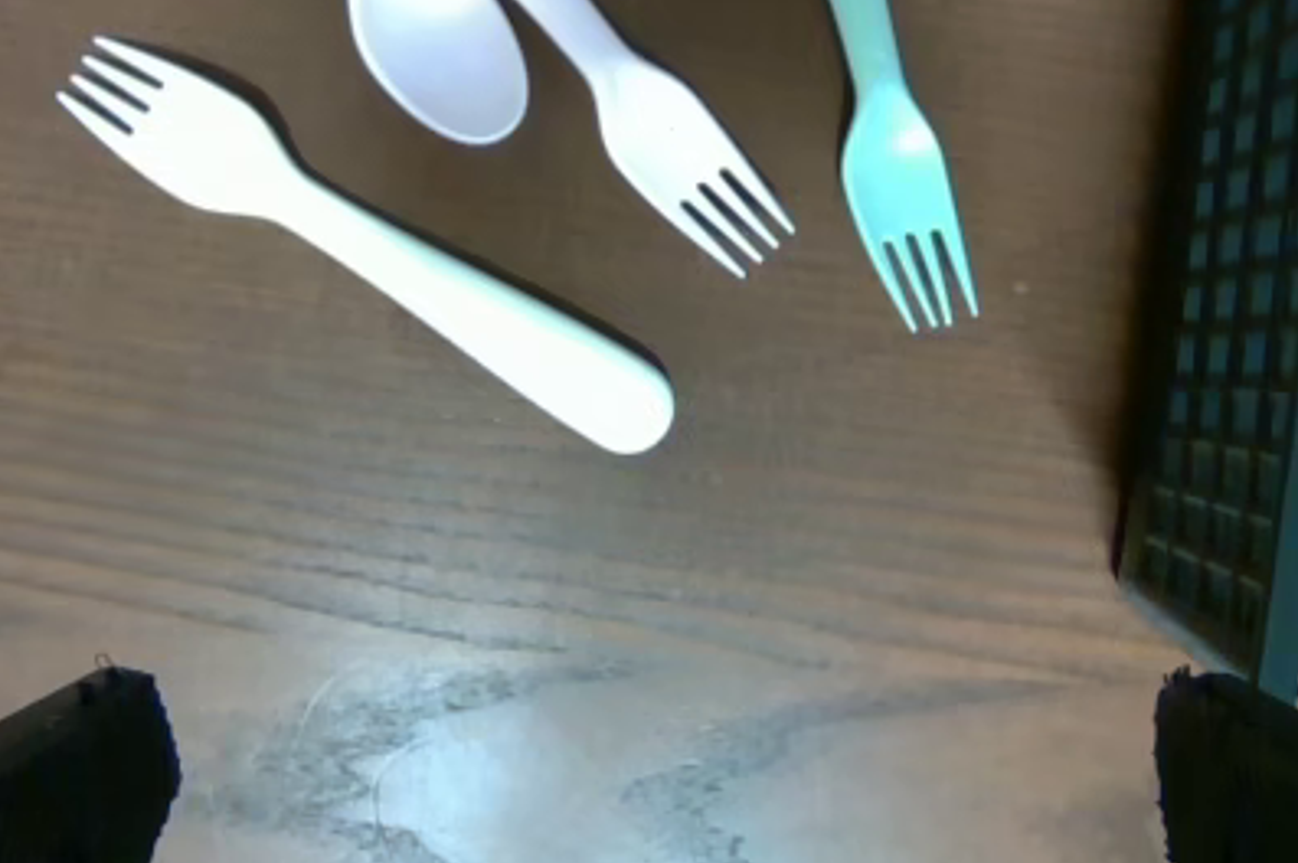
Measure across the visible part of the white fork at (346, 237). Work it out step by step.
Physical size ~ 15.8 cm
Edges: (84, 68), (658, 438)
Apparent size = sqrt((658 - 84)**2 + (438 - 68)**2) = 683 px
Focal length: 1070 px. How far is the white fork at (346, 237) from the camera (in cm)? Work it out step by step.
Distance = focal length * physical size / apparent size = 1070 * 15.8 / 683 = 24.8 cm
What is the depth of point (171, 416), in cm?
24.6
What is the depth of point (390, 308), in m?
0.251
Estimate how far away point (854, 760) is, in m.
0.263
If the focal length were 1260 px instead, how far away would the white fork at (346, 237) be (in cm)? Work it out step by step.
Distance = focal length * physical size / apparent size = 1260 * 15.8 / 683 = 29.1 cm
